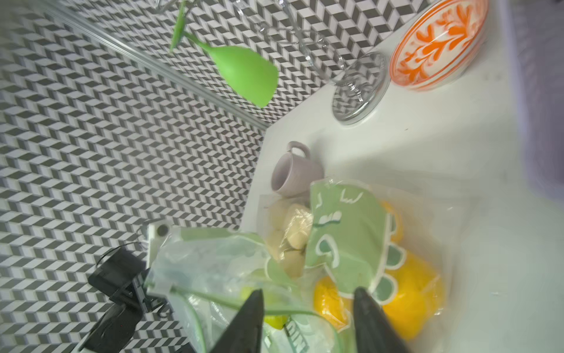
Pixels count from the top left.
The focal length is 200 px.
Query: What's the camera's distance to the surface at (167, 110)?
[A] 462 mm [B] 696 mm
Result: [B] 696 mm
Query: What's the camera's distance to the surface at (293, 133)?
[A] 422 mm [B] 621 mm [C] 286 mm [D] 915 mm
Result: [B] 621 mm
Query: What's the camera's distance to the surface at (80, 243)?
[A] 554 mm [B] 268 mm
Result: [A] 554 mm
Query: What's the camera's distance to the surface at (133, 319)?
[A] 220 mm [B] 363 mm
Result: [B] 363 mm
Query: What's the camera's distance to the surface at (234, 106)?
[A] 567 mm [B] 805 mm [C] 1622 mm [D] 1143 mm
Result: [B] 805 mm
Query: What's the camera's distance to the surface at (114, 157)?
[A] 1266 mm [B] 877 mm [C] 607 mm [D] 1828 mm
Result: [C] 607 mm
